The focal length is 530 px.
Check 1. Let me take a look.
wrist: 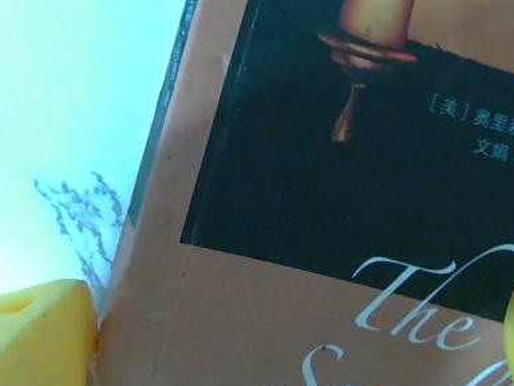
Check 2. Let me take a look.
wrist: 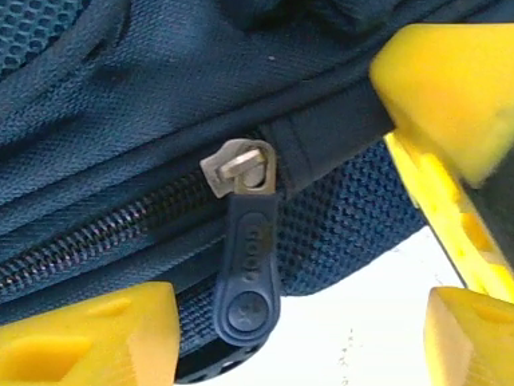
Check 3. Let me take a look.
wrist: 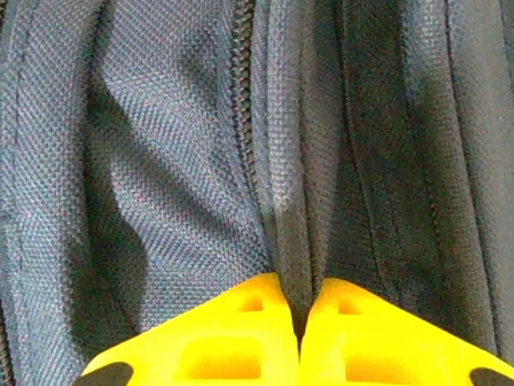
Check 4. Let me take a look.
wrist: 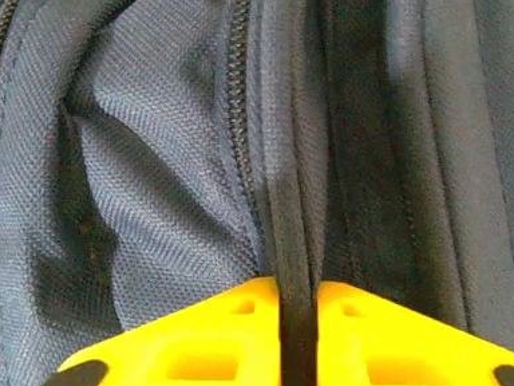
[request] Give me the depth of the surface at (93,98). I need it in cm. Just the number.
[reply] 10.4
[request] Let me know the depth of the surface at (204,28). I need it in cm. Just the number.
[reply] 9.6
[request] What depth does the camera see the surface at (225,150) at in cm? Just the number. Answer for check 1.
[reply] 9.1
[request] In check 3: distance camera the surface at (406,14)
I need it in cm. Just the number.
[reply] 9.3
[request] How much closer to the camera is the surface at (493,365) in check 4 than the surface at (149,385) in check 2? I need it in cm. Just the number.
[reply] 2.0
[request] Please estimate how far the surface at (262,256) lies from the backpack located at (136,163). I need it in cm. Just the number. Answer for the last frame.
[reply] 3.0
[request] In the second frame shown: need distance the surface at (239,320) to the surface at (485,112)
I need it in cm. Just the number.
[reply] 7.0
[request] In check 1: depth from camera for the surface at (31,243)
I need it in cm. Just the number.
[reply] 10.3
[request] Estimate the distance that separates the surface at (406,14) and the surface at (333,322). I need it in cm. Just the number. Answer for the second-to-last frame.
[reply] 5.6
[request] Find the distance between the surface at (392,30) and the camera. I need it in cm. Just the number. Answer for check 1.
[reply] 8.8
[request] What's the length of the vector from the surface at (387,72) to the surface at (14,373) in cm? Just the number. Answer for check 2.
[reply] 8.7
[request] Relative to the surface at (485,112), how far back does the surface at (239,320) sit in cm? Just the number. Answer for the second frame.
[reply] 3.4
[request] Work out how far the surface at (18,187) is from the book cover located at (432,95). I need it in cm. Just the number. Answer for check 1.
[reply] 7.8
